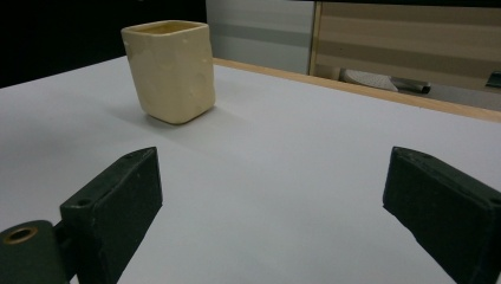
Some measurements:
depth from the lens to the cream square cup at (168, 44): 26.5 cm
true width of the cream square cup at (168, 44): 9.7 cm
